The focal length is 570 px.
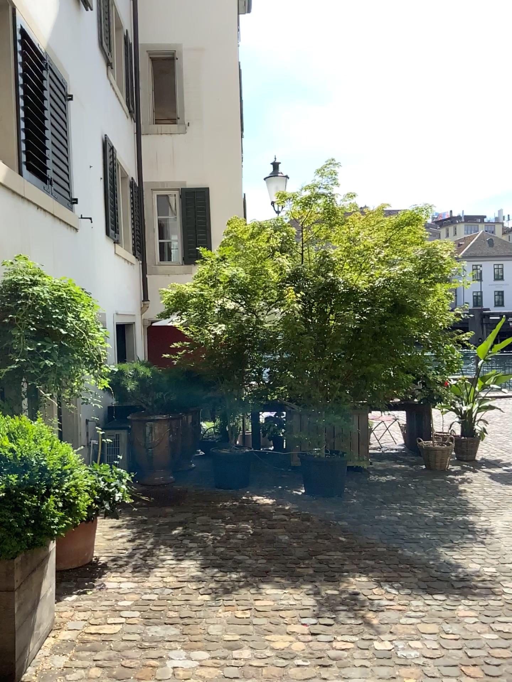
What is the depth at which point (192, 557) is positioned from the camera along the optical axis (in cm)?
398

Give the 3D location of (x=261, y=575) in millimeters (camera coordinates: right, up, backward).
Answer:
(28, -1522, -3652)

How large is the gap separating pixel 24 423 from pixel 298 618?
1772 mm

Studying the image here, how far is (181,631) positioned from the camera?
9.57 ft

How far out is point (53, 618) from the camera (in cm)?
299

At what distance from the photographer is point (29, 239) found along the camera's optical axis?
187 inches

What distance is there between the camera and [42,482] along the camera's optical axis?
101 inches

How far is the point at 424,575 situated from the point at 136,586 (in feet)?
5.99

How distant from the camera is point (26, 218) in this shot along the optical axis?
4730mm

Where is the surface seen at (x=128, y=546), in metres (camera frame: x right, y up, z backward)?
(-0.96, -1.54, -4.22)

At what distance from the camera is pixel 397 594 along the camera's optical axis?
3383 millimetres

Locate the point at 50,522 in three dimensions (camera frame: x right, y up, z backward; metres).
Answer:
(-0.93, -0.83, -2.57)

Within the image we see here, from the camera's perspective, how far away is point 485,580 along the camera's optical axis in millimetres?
3619

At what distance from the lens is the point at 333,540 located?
171 inches
